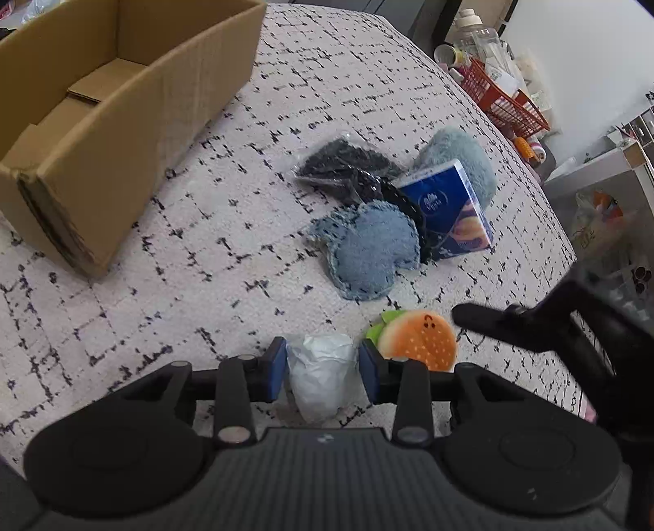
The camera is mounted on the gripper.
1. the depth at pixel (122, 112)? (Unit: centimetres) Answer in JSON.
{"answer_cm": 8.8}
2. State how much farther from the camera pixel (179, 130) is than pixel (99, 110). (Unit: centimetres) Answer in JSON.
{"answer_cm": 7.5}
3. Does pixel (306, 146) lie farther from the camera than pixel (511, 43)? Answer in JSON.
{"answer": false}
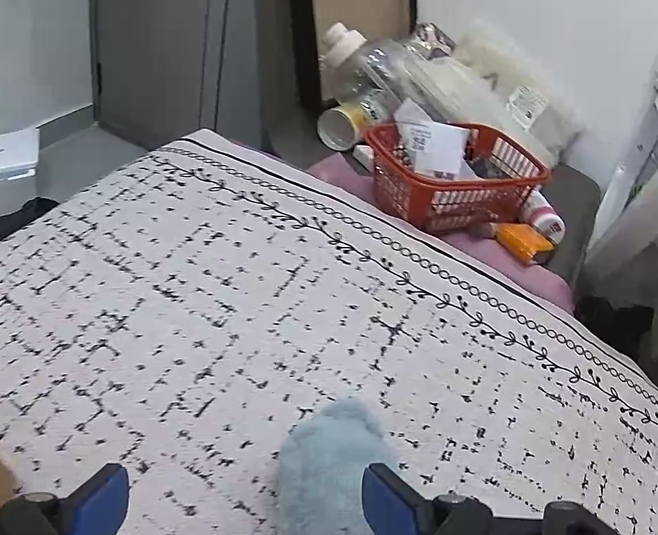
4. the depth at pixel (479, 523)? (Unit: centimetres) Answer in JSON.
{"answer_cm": 8.6}
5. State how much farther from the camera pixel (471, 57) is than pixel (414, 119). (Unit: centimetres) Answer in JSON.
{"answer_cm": 24.3}
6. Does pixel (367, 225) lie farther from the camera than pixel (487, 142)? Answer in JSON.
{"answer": false}
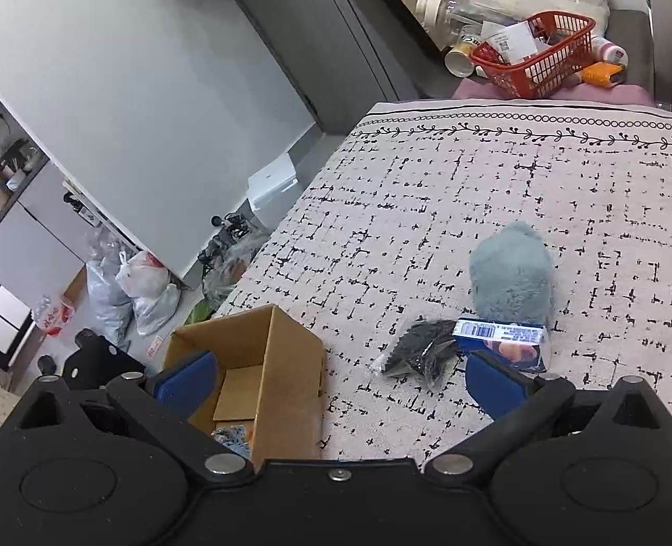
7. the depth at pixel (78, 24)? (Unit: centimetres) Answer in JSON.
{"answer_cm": 87.4}
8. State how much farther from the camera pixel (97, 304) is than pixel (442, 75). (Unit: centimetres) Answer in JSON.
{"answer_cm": 77.5}
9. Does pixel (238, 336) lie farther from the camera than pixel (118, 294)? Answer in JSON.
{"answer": false}
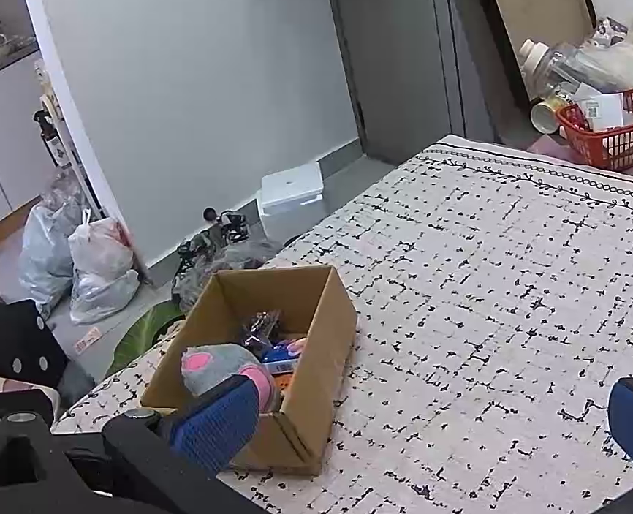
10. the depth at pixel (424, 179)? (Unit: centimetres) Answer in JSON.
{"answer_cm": 82.5}
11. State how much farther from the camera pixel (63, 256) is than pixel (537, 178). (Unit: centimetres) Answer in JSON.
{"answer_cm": 91.5}
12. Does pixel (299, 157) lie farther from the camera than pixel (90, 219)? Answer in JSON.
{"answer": true}
